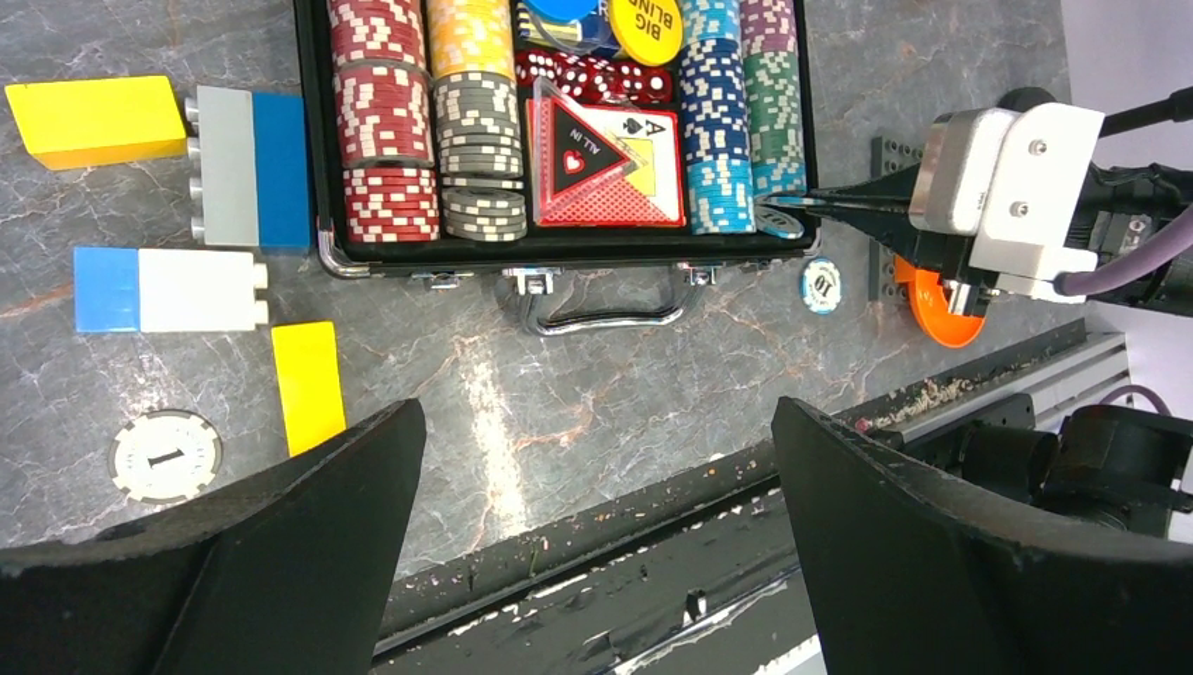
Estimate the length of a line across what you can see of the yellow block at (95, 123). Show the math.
Physical span: about 3.1 cm
Edge pixels: (93, 80), (98, 163)
Span in the image = sqrt((98 - 93)^2 + (163 - 80)^2) = 83 px
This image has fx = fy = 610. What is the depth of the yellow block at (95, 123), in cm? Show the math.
Distance from the camera = focal length * physical span / span in the image = 610 * 3.1 / 83 = 22.8 cm
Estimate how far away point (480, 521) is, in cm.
32.4
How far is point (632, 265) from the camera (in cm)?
33.6
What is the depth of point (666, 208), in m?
0.346
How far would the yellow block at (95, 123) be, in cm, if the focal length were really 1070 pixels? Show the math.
Distance from the camera = focal length * physical span / span in the image = 1070 * 3.1 / 83 = 40.0 cm
